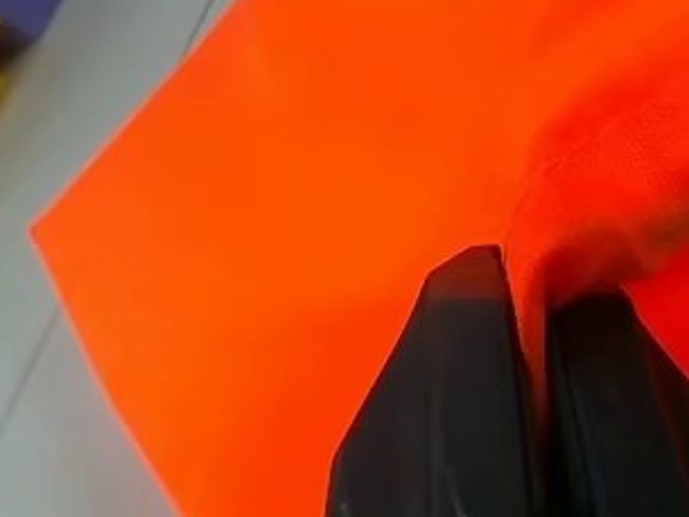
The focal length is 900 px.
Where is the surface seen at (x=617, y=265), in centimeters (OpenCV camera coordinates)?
(2.3, 0.1, 7.5)

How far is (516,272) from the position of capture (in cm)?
7.5

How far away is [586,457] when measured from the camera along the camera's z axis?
0.207ft

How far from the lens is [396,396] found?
0.069 meters

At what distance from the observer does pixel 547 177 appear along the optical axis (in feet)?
0.265

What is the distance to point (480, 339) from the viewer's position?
71mm

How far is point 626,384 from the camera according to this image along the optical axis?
0.067 meters

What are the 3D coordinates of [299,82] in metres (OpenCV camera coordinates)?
(-0.008, -0.034, 0.173)

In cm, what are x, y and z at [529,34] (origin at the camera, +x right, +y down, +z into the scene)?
(2.9, -3.5, 13.7)

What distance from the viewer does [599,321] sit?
0.070 meters

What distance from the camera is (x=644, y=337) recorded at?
69mm

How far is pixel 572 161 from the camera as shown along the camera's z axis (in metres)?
0.081
